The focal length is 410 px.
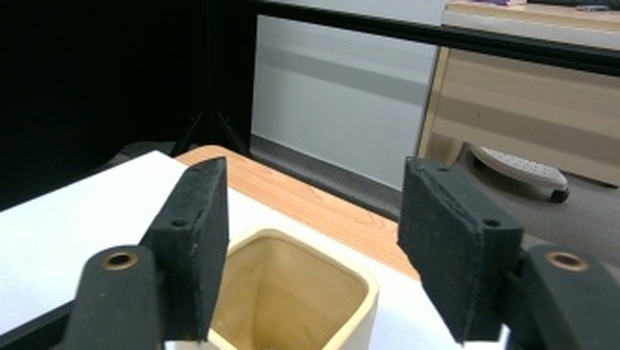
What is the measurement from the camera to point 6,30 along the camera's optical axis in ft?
3.502

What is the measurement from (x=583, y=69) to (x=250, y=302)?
863mm

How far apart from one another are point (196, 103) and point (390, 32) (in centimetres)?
82.9

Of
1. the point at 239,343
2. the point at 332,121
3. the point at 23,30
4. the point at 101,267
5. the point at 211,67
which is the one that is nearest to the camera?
the point at 101,267

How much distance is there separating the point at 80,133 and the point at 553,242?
1690 mm

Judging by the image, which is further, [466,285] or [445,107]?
[445,107]

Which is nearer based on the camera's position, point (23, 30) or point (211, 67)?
point (23, 30)

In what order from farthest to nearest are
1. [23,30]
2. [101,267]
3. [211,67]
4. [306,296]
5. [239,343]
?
[211,67] > [23,30] > [239,343] > [306,296] > [101,267]

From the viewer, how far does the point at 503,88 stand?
1.226 metres

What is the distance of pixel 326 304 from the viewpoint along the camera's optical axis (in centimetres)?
23.1

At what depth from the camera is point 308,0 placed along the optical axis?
1.404 m

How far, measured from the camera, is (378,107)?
1458 millimetres

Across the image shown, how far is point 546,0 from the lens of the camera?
4.073ft

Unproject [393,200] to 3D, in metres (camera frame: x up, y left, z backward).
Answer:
(-0.094, -0.314, -1.561)

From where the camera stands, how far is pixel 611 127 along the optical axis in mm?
1116

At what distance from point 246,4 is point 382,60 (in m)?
0.488

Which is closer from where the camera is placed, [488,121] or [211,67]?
[488,121]

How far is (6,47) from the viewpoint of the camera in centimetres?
108.2

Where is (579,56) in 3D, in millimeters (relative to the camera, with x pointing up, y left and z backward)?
(235, -534, -831)

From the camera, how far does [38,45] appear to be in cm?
114.9

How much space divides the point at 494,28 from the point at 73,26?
49.82 inches

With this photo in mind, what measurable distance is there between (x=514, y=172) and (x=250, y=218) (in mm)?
1530

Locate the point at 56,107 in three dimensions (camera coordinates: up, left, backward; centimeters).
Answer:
(22.5, 83.6, -126.6)
